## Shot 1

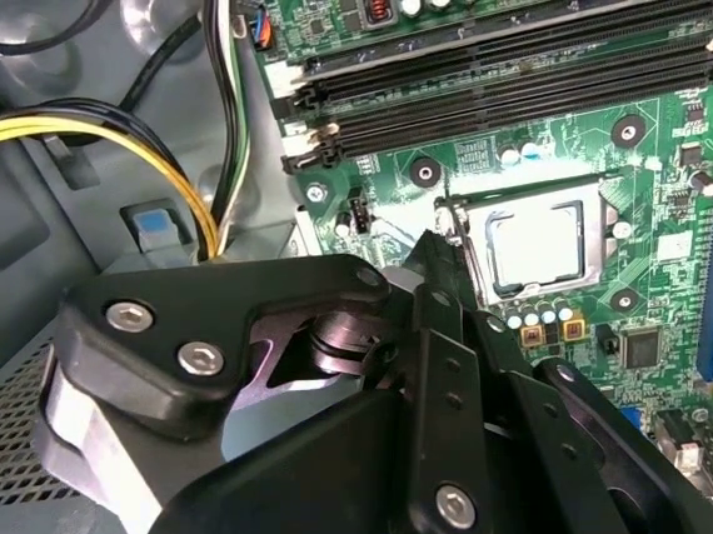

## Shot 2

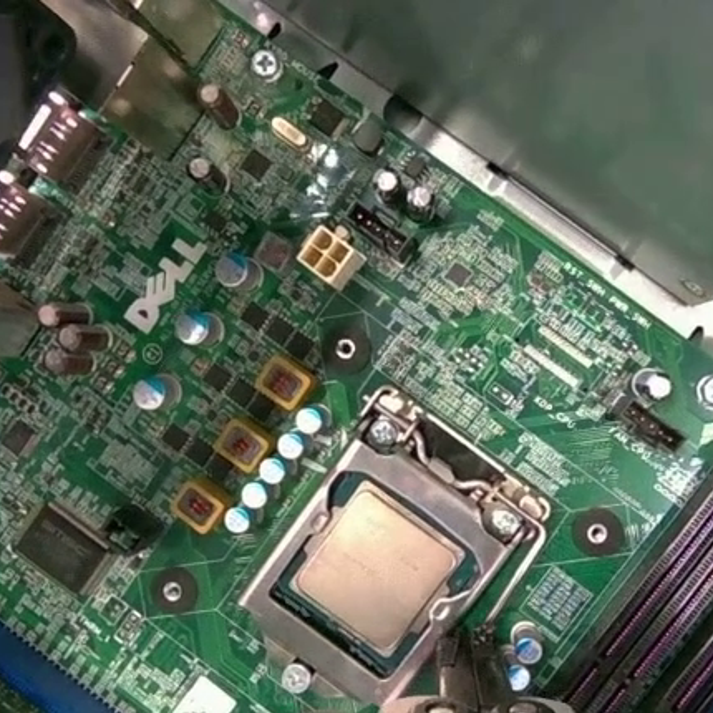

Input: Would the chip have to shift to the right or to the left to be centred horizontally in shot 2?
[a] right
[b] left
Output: a
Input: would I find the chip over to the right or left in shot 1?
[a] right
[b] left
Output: a
